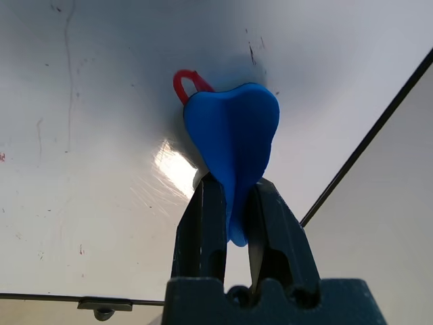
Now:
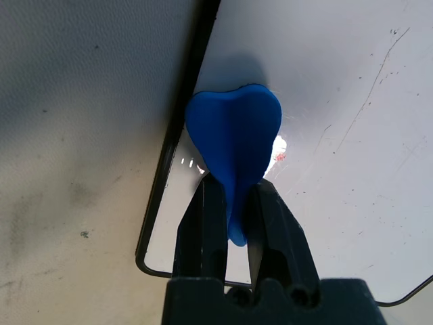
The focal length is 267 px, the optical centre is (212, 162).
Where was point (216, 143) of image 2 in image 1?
moved
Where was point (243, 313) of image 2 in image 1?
on the gripper
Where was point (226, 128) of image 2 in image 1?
moved
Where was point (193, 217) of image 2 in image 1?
on the gripper
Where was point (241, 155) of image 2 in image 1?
moved
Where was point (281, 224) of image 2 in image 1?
on the gripper
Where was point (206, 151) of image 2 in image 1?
on the gripper
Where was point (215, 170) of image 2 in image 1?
on the gripper
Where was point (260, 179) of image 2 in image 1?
on the gripper
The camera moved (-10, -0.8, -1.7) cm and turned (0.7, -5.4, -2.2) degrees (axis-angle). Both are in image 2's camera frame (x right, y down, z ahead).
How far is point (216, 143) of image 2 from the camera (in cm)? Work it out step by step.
In image 1: it moved, so can't triangulate
Estimated depth ≈ 10.2 cm
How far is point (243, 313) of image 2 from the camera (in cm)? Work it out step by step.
In image 1: it moves with the camera, so can't triangulate
Estimated depth ≈ 5.8 cm
